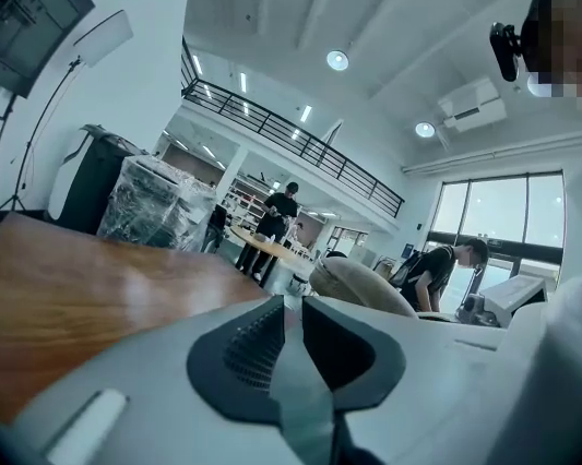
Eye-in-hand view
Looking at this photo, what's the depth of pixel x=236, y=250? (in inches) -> around 150 in
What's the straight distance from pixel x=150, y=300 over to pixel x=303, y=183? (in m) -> around 4.74 m
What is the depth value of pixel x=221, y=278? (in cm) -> around 69 cm
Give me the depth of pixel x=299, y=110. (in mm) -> around 4865 mm
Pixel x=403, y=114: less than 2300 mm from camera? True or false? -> false
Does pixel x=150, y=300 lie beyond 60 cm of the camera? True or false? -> false
